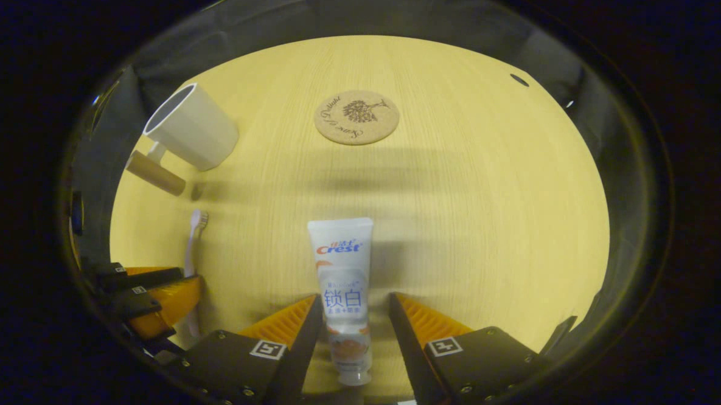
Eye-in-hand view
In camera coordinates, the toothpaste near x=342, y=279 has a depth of 13 cm.
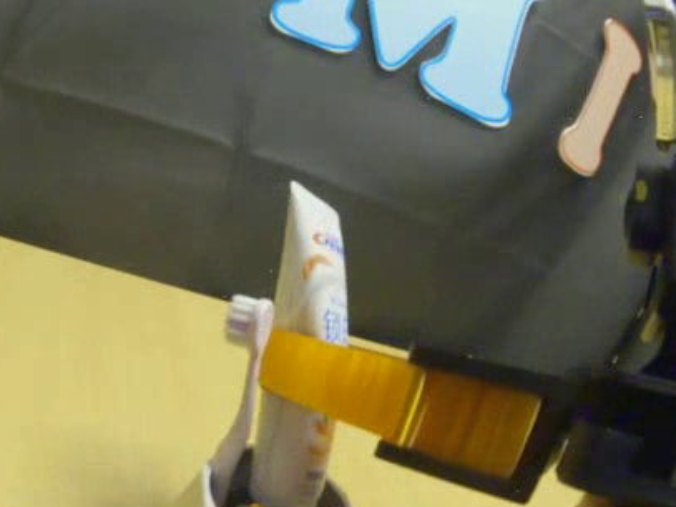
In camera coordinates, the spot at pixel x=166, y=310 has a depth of 58 cm.
